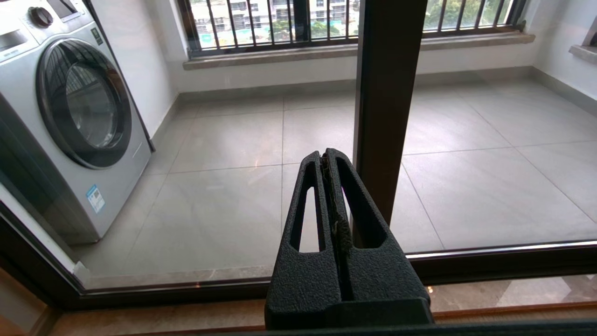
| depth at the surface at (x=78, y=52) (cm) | 109.8 |
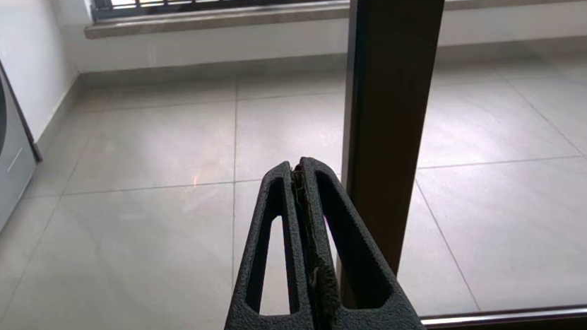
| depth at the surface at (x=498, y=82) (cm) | 206.0 |
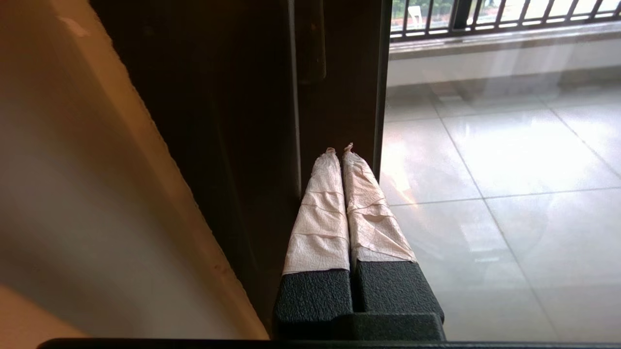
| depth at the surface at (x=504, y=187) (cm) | 137.9 |
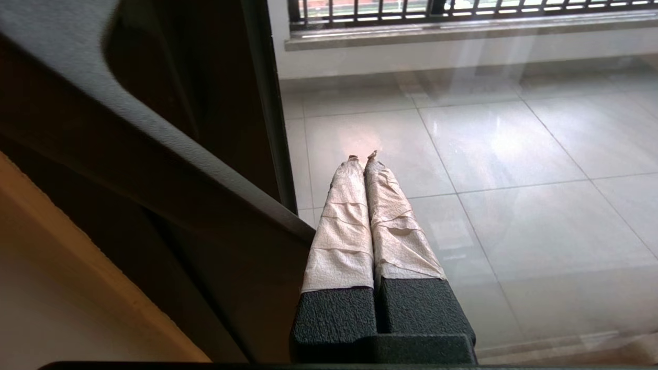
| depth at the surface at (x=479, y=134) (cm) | 164.6 |
